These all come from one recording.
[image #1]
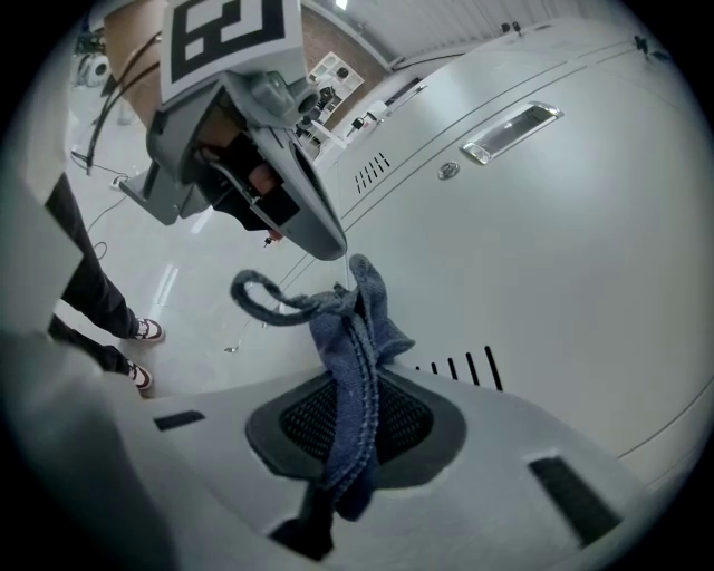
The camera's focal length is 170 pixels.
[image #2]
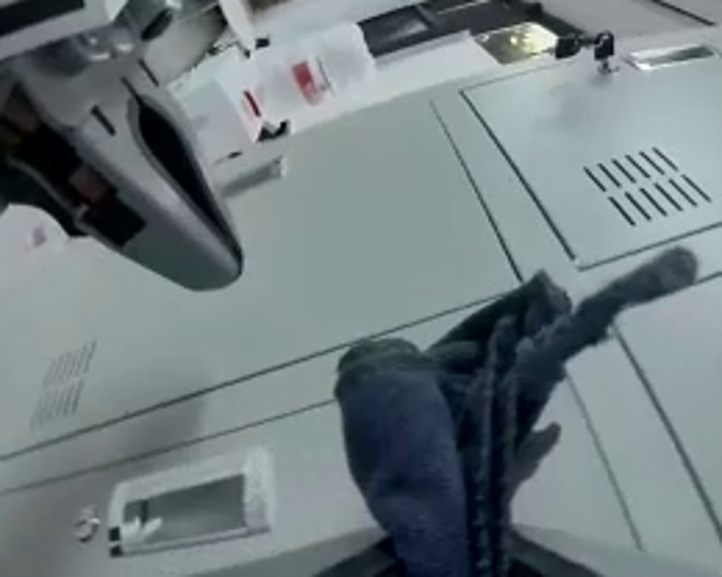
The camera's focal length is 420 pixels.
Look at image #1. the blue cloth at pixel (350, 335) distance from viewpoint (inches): 4
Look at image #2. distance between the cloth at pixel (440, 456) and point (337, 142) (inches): 13
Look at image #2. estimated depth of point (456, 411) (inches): 4
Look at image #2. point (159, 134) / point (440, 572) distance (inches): 8
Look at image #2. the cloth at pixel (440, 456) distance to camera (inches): 3
